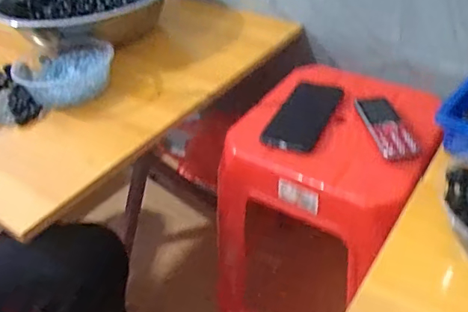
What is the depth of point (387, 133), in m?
0.647
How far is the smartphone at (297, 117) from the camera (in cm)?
68.1
